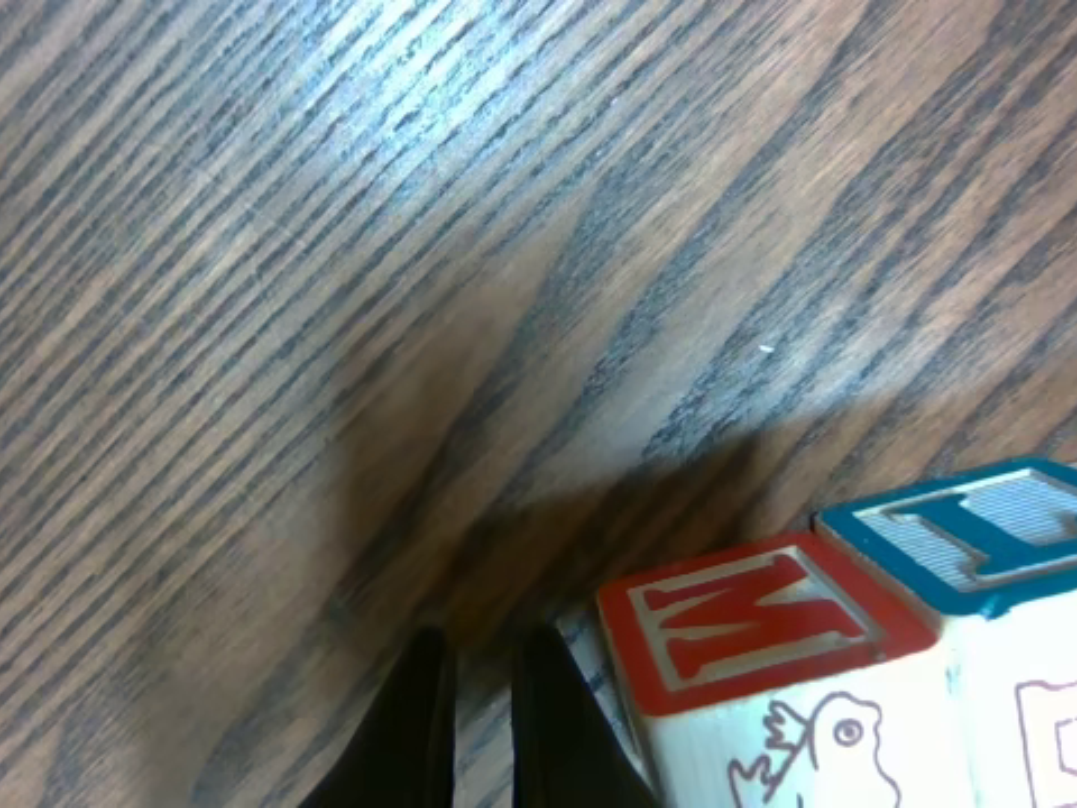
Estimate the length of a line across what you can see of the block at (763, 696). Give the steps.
Real size ~ 2.9 cm
Endpoints: (637, 726), (940, 655)
Size in the image = sqrt((940 - 637)**2 + (726 - 655)**2) = 311 px
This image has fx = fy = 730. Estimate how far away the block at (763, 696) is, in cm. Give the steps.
Distance from the camera = focal length * real size / size in the image = 730 * 2.9 / 311 = 6.8 cm
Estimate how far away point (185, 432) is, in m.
0.094
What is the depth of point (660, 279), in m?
0.090
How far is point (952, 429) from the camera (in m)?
0.093
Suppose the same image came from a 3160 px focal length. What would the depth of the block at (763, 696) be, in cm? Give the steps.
Distance from the camera = focal length * real size / size in the image = 3160 * 2.9 / 311 = 29.5 cm
